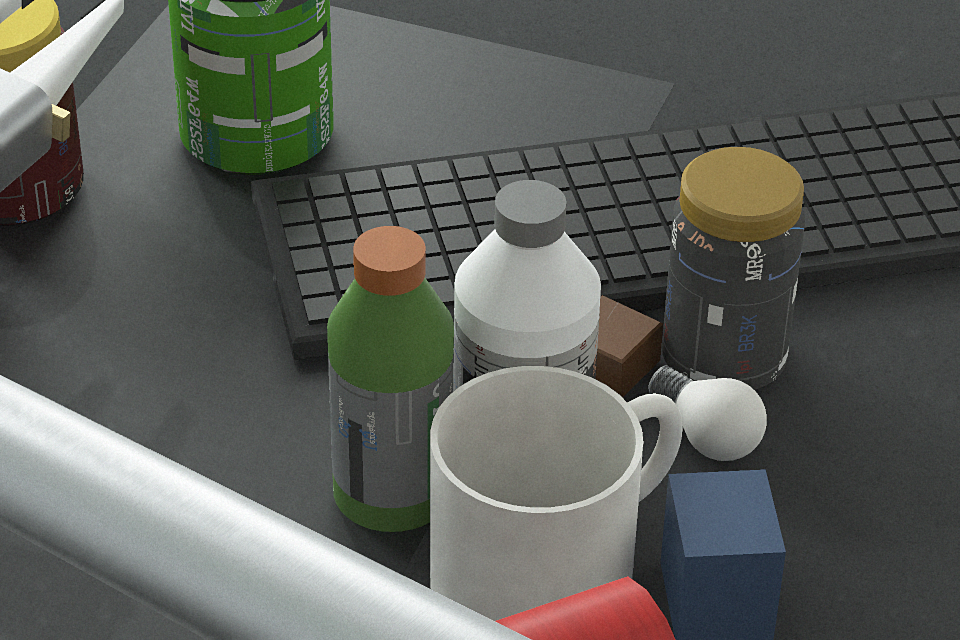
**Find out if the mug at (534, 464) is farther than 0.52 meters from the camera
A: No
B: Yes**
B

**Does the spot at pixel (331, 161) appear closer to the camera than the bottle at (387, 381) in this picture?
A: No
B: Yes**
A

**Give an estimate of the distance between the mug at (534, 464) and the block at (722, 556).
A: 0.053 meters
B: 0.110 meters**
B

